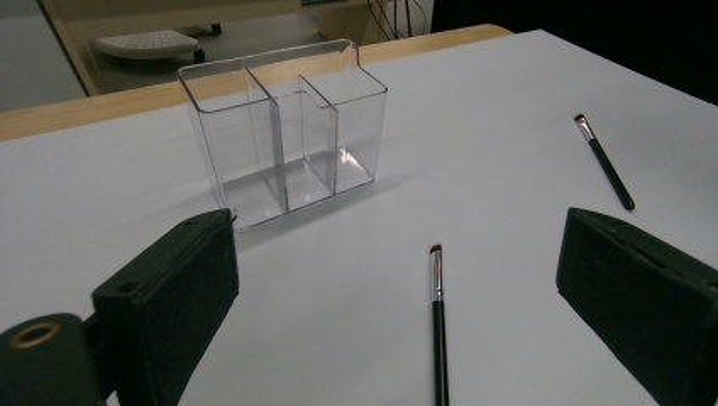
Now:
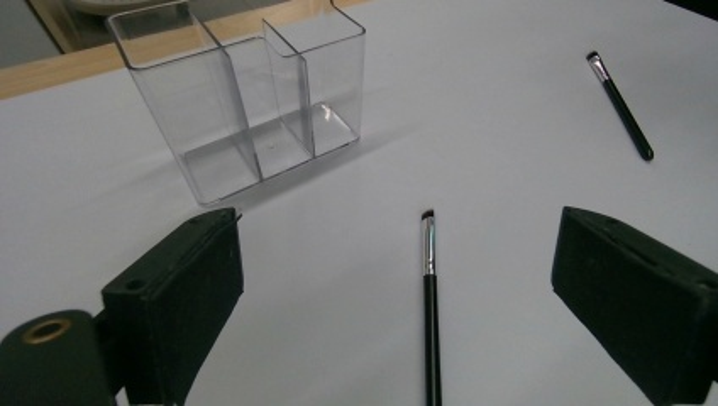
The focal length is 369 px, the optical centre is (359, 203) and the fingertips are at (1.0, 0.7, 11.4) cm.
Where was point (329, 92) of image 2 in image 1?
[348, 138]
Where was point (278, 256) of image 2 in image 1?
[299, 280]
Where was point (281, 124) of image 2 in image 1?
[305, 163]
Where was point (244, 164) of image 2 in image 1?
[272, 197]
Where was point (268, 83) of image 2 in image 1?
[295, 127]
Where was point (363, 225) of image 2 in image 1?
[377, 256]
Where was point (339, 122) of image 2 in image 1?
[355, 164]
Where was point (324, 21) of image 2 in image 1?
[349, 77]
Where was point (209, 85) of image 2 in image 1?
[248, 126]
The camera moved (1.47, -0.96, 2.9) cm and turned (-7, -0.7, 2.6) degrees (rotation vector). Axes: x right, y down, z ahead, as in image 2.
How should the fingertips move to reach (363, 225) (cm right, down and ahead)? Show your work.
In image 1: (377, 256)
Lens distortion: small
With the camera's turn undone = (377, 256) rotated by (7, 0.7, -2.6) degrees = (383, 210)
Parallax in x = 383 - 363 = 20 px
Pixels from centre = 383 - 359 = 24 px
Depth = (focal length × move right - pixels from centre × move ahead) / parallax = (369 × 1.47 - 24 × 2.9) / 20 = (542.43 - 69.6) / 20 = 472.83 / 20 = 23.6 cm
Right of the camera = (x - centre x) × depth / focal length = (363 - 359) × 23.6 / 369 = 0.3 cm
Down from the camera = (y - centre y) × depth / focal length = (225 - 203) × 23.6 / 369 = 1.4 cm
Offset = (right, down, depth) - fingertips = (0.3, 1.4, 23.6) - (1.0, 0.7, 11.4) = (-0.7, 0.7, 12.2) cm
Between the fingers? no
